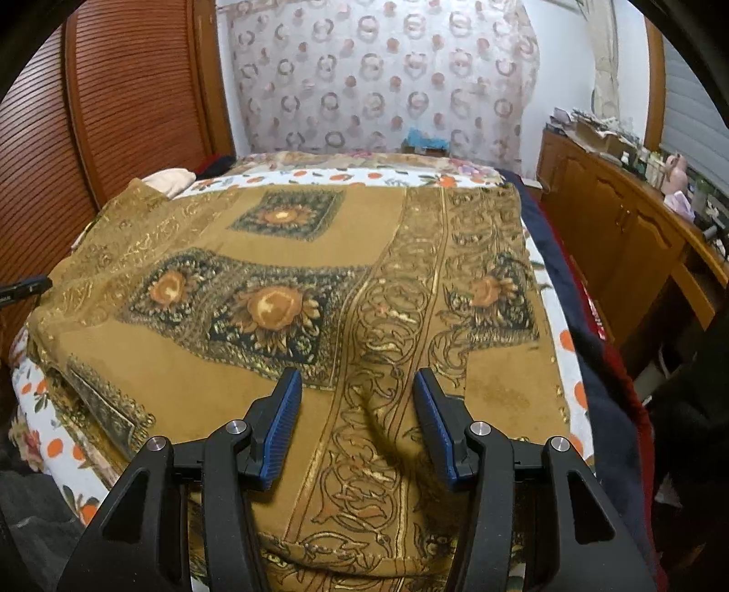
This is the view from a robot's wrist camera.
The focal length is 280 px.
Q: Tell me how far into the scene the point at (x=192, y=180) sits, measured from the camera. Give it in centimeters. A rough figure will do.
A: 43 cm, roughly.
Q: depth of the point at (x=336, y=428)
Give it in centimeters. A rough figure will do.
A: Its depth is about 12 cm.
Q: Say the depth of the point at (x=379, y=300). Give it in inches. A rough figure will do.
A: The point at (x=379, y=300) sits about 6 in away.
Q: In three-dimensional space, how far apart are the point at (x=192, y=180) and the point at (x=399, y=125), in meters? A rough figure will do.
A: Around 1.77 m, point to point.
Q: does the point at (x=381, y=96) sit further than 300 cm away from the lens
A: No
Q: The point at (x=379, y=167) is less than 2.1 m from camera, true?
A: Yes
